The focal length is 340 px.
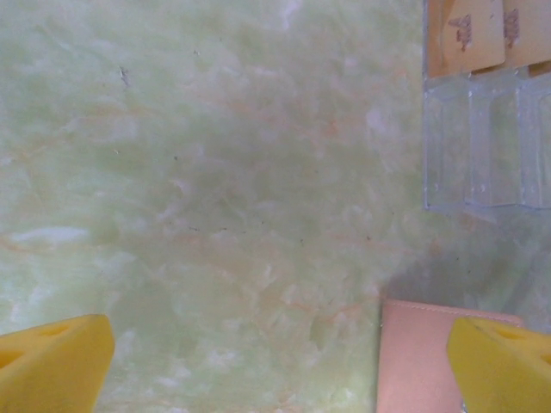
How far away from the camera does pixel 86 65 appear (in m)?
0.172

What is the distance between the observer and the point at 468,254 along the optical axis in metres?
0.278

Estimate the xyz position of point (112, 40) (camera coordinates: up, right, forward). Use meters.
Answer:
(0.089, -0.088, 0.180)

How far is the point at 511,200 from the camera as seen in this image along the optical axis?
1.034 ft

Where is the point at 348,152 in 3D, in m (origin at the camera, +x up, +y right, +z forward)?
(0.038, 0.051, 0.238)

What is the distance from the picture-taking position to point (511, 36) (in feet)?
0.861

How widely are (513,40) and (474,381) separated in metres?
0.284

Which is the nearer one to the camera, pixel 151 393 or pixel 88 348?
pixel 88 348

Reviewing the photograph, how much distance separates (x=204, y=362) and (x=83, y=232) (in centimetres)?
9.0

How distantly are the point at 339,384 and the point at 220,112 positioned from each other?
0.182 m

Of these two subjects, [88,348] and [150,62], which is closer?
[88,348]

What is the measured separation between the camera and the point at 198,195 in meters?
0.188

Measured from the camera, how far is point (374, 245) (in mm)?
237

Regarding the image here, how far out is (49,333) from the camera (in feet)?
0.255

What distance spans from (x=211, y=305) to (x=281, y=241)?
5.5 centimetres

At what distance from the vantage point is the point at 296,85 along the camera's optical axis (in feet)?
0.747

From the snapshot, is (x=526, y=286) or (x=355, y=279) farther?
(x=526, y=286)
